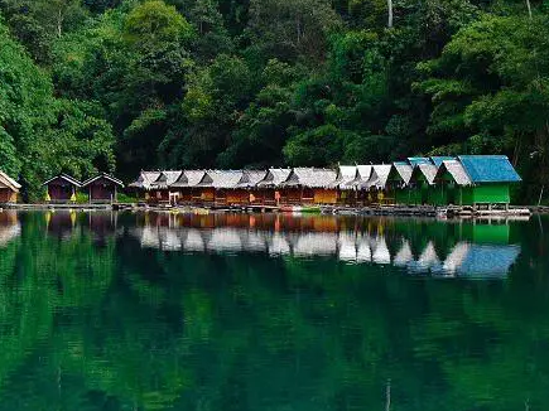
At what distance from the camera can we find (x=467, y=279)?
31.3 meters

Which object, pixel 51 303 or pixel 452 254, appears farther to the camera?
pixel 452 254

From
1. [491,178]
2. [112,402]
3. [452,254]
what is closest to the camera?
[112,402]

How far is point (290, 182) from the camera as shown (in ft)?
259

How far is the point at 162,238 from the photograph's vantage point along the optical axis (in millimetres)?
47981

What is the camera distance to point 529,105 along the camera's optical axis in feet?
230

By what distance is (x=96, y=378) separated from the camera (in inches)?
703

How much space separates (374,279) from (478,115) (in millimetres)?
41732

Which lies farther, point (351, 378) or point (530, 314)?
point (530, 314)

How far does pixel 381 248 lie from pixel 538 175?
115 feet

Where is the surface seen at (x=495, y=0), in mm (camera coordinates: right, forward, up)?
(15003, 80733, 14033)

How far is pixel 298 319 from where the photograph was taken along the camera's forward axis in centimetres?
2374

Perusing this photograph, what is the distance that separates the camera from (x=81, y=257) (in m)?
37.7

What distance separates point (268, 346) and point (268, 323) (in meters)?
2.51

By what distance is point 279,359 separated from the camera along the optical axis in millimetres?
19465

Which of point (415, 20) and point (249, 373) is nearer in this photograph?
point (249, 373)

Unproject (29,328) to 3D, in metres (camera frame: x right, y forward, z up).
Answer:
(-4.77, 22.32, -2.41)

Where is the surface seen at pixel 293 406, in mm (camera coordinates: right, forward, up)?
(252, 16236, -2790)

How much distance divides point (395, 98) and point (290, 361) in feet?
202

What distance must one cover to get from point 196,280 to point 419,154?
162 ft

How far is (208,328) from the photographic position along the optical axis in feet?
74.1

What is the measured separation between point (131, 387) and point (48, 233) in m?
34.5

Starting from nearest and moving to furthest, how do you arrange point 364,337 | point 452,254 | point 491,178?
point 364,337 → point 452,254 → point 491,178
